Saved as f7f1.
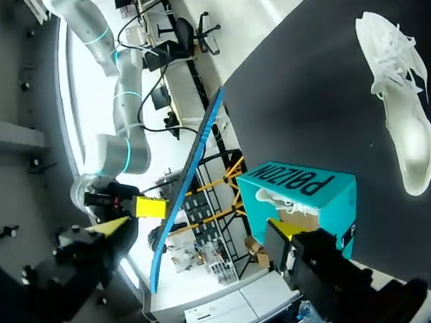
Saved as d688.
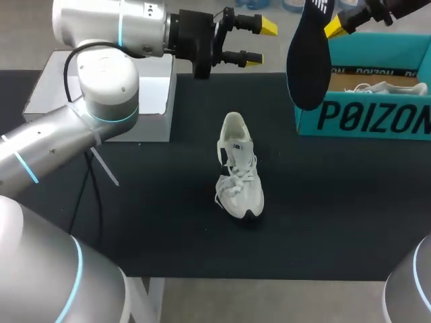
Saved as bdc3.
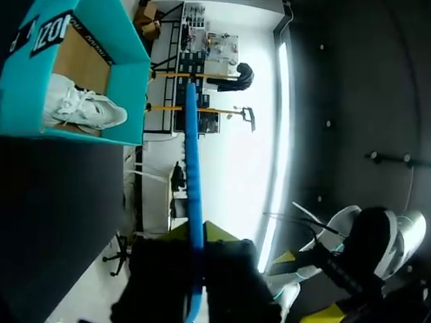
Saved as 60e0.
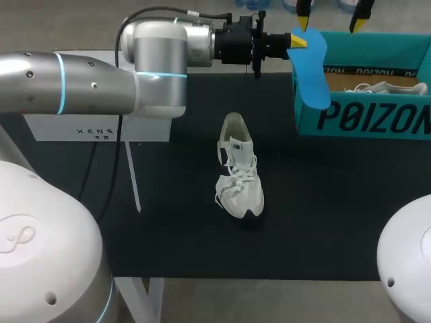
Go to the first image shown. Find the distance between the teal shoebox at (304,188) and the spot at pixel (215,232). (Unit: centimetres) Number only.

266

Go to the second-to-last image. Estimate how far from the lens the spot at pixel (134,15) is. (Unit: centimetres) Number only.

188

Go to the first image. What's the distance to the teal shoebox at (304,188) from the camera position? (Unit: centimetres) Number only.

40

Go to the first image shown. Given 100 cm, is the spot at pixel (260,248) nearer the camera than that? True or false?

false

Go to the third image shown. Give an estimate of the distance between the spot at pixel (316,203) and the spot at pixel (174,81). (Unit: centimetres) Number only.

324

